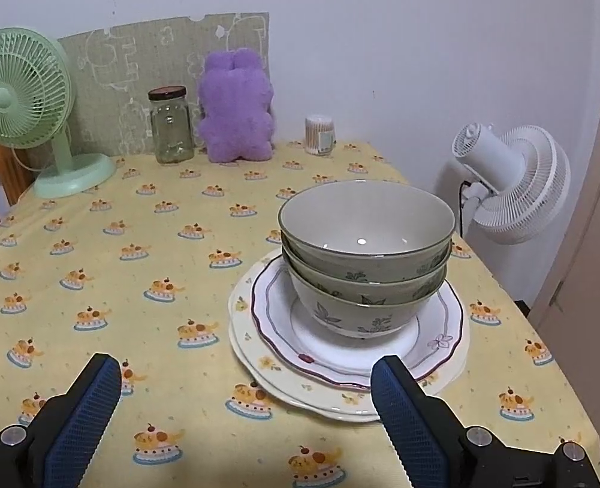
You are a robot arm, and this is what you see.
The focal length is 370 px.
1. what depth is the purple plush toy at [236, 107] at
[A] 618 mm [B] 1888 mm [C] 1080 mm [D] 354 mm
[A]
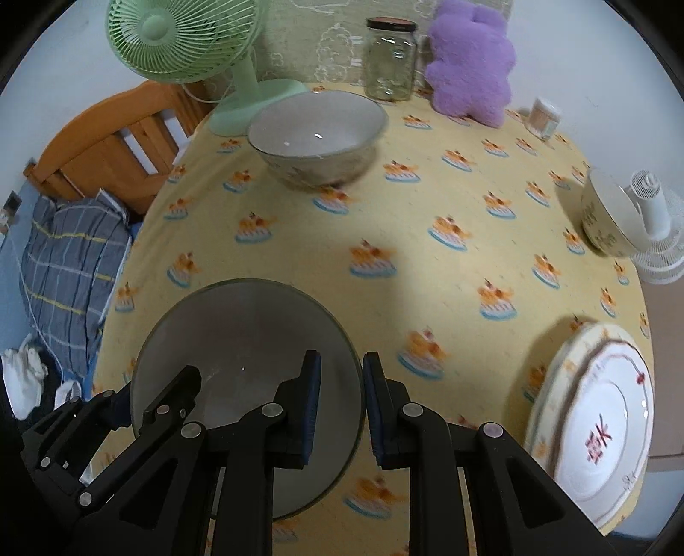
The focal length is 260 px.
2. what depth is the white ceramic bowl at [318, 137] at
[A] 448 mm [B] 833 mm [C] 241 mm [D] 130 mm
[C]
